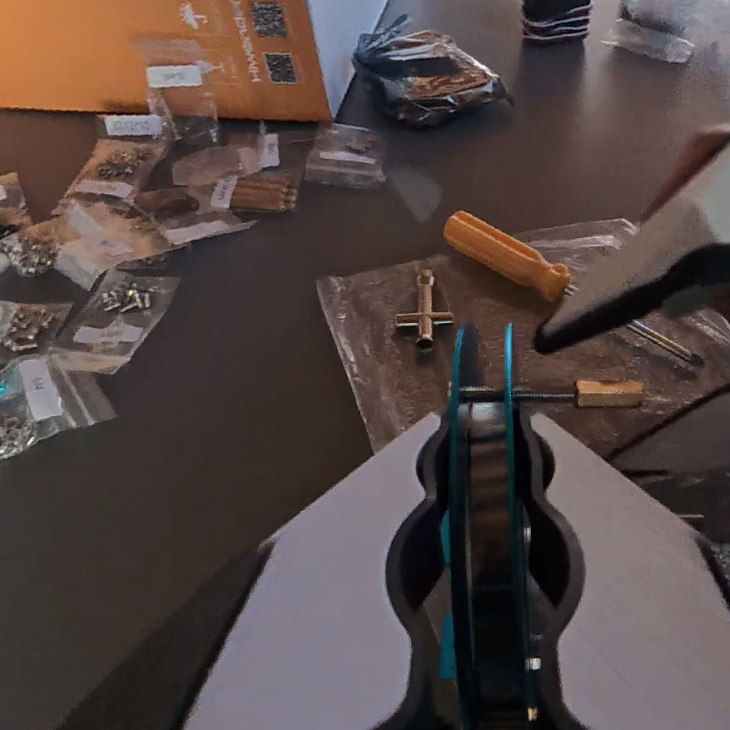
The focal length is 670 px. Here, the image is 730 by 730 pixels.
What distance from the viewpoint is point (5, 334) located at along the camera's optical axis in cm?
34.5

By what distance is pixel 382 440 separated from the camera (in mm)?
274

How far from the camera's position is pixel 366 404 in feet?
0.95

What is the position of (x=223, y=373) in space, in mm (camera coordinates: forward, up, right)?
(314, -8, -58)

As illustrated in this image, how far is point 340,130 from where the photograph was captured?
43.8 cm

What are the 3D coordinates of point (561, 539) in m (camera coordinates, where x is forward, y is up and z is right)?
(0.091, -0.026, 0.029)

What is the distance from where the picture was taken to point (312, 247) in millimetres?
369

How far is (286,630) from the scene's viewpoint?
3.15 inches

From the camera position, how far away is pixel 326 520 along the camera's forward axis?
0.10 metres

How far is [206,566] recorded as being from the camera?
9.75 inches

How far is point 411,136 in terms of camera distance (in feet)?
1.42
